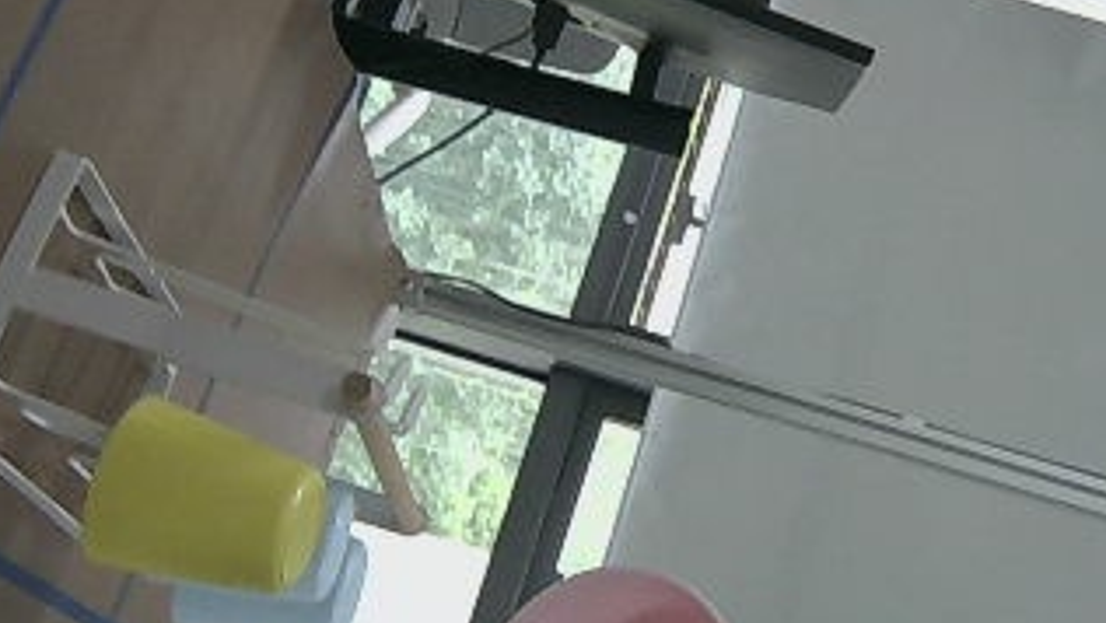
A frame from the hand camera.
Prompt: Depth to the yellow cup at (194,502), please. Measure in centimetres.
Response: 68.1 cm

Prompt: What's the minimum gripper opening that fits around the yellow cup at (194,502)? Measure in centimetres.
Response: 6.6 cm

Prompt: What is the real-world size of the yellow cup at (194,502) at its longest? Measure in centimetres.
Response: 9.5 cm

